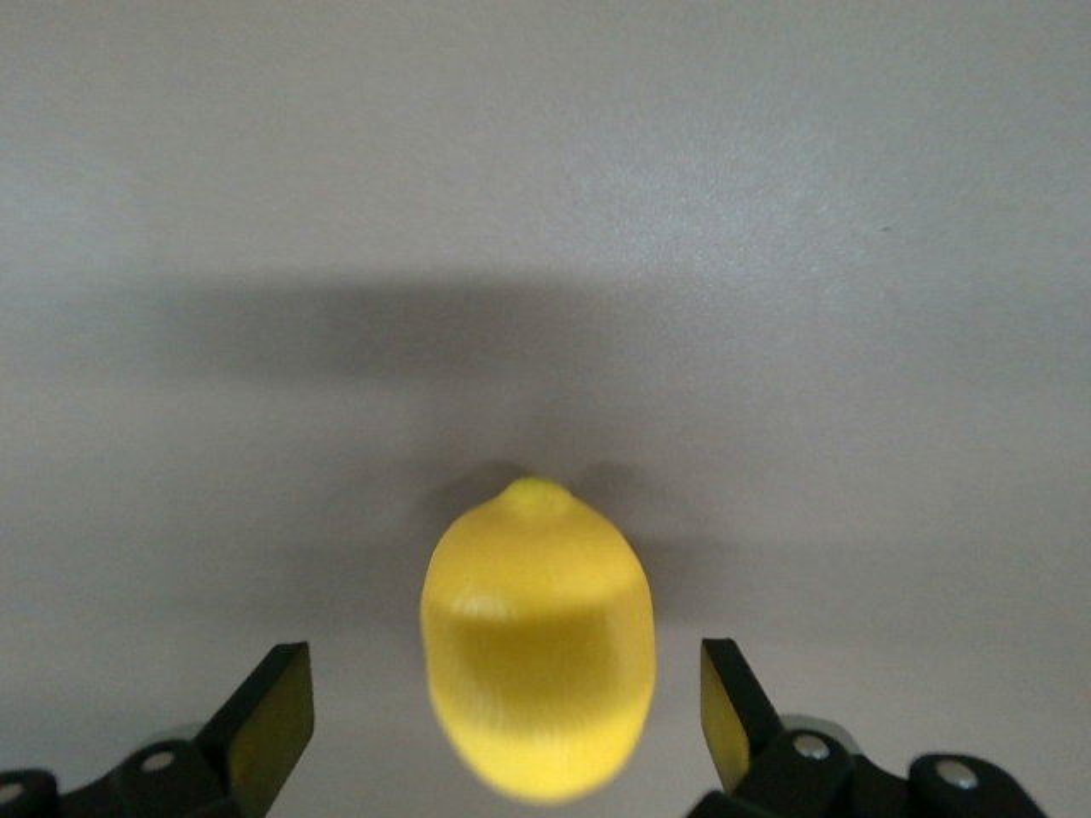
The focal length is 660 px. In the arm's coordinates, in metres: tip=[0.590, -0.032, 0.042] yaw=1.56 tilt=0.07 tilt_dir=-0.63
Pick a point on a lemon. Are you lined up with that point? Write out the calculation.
Lemon: pixel (536, 600)
Where the gripper would land: (506, 651)
Gap right in the picture ~ 0.007 m
Gap up in the picture ~ 0.014 m
Picture right, in the arm's axes = (cos(yaw), sin(yaw)) = (cos(1.56), sin(1.56)) = (0.011, 1.000)
Picture up, in the arm's axes = (-sin(yaw), cos(yaw)) = (-1.000, 0.011)
Move = gap right * picture right + gap up * picture up = 0.007 * (0.011, 1.000) + 0.014 * (-1.000, 0.011) = (-0.014, 0.007) m
New position = tip + move = (0.590, -0.032) + (-0.014, 0.007) = (0.576, -0.025) m
Distance to move = sqrt((-0.014)**2 + 0.007**2) = 0.016 m
Lined up (within 0.02 m)? 0.016 < 0.02, so yes
